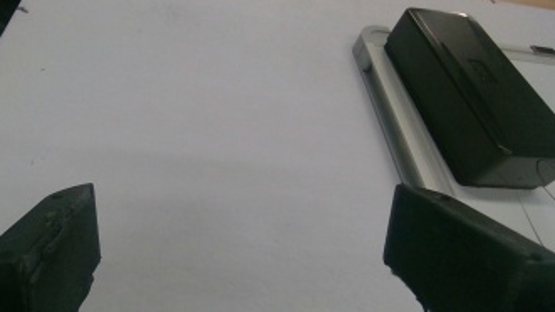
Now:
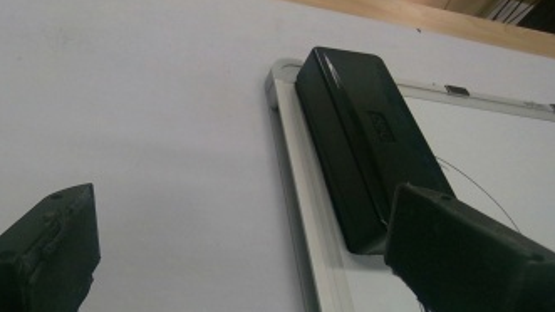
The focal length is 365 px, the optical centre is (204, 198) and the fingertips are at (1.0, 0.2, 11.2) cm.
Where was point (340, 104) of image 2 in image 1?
[440, 51]
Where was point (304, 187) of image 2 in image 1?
[409, 131]
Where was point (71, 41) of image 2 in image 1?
[180, 17]
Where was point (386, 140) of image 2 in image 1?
[489, 83]
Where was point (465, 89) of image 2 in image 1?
[551, 49]
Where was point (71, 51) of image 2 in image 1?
[181, 24]
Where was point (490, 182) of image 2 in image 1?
out of view
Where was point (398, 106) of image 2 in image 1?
[496, 55]
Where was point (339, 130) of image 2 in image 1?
[442, 76]
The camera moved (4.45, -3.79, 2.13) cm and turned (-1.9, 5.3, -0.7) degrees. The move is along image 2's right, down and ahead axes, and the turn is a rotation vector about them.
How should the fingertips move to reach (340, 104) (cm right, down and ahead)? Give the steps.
Same point in image 1: (440, 51)
Lens distortion: small
Corrected for the turn = (440, 51) rotated by (1.9, -5.3, 0.7) degrees = (399, 48)
Parallax in x = 399 - 340 = 59 px
Pixels from centre = 399 - 204 = 195 px
Depth = (focal length × move right - pixels from centre × move ahead) / parallax = (365 × 4.45 - 195 × 2.13) / 59 = (1624.25 - 415.35) / 59 = 1208.9 / 59 = 20.5 cm
Right of the camera = (x - centre x) × depth / focal length = (340 - 204) × 20.5 / 365 = 7.6 cm
Down from the camera = (y - centre y) × depth / focal length = (104 - 198) × 20.5 / 365 = -5.3 cm
Offset = (right, down, depth) - fingertips = (7.6, -5.3, 20.5) - (1.0, 0.2, 11.2) = (6.6, -5.5, 9.3) cm
Between the fingers? no
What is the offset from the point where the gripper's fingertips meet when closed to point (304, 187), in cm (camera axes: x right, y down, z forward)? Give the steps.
Same point in image 1: (409, 131)
Lens distortion: small
Corrected for the turn = (409, 131) rotated by (1.9, -5.3, 0.7) degrees = (369, 124)
Parallax in x = 369 - 304 = 65 px
Pixels from centre = 369 - 204 = 165 px
Depth = (focal length × move right - pixels from centre × move ahead) / parallax = (365 × 4.45 - 165 × 2.13) / 65 = (1624.25 - 351.45) / 65 = 1272.8 / 65 = 19.6 cm
Right of the camera = (x - centre x) × depth / focal length = (304 - 204) × 19.6 / 365 = 5.4 cm
Down from the camera = (y - centre y) × depth / focal length = (187 - 198) × 19.6 / 365 = -0.6 cm
Offset = (right, down, depth) - fingertips = (5.4, -0.6, 19.6) - (1.0, 0.2, 11.2) = (4.4, -0.8, 8.4) cm
Between the fingers? no
